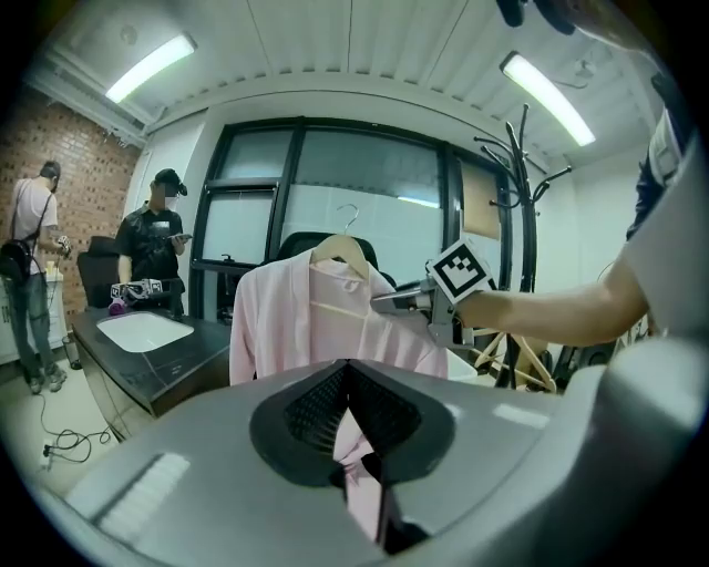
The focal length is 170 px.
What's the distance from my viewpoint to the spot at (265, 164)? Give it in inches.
Approx. 54.2 in.
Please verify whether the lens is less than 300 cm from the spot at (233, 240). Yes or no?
Yes.
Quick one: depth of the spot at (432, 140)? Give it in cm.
Approx. 139.6 cm.
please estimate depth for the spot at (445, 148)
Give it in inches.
Approx. 54.8 in.
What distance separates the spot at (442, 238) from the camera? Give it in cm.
Approx. 151.1 cm.
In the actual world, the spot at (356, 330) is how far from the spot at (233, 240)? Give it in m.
Approx. 1.642 m.
